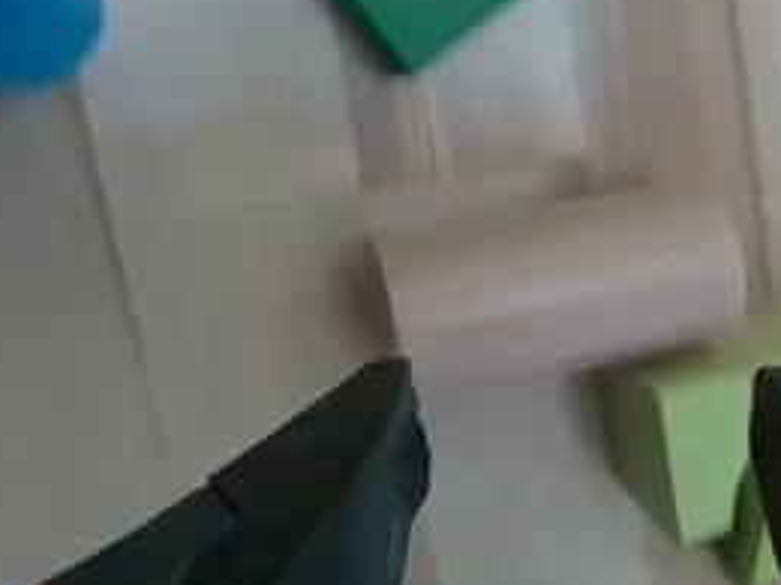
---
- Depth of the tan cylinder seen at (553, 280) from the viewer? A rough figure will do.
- 16 centimeters
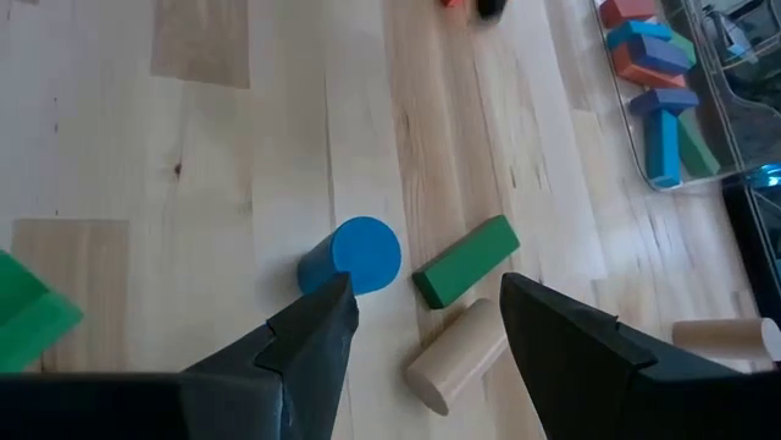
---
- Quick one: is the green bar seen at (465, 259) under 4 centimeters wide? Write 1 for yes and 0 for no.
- 1
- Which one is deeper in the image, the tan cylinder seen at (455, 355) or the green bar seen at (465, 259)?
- the green bar
